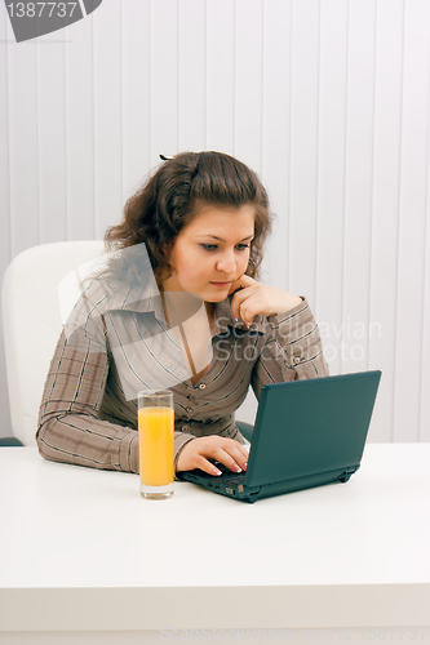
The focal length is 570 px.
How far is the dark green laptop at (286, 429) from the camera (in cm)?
85.4
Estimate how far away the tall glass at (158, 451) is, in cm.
86.3
